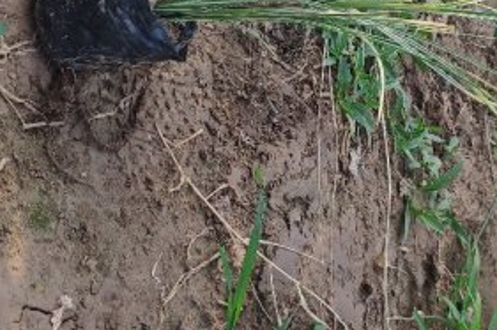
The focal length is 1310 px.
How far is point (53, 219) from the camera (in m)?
0.932
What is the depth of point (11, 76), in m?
0.923
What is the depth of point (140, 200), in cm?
99.5
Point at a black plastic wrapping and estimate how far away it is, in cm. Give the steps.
Location: (107, 9)
Opposite edges: (36, 23), (193, 23)
Apparent span = 193 - 36 = 157 px
True span: about 10.8 cm
Distance = focal length * true span / apparent span = 1310 * 10.8 / 157 = 90.1 cm
